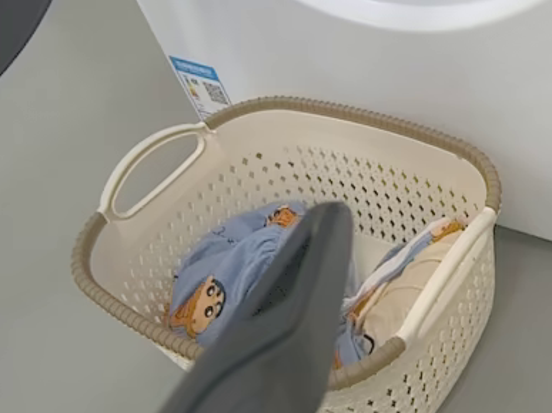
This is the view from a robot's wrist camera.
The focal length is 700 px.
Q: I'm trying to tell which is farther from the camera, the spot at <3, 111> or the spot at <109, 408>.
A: spot at <3, 111>
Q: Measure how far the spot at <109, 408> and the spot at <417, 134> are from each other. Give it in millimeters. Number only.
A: 329
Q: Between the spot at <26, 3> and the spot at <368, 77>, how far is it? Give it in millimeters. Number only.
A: 252
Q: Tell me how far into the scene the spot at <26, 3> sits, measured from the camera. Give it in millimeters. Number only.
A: 551
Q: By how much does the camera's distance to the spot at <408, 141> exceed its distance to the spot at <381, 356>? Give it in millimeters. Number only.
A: 163
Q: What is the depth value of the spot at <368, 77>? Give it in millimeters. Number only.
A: 567
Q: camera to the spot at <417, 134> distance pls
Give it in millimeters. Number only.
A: 550
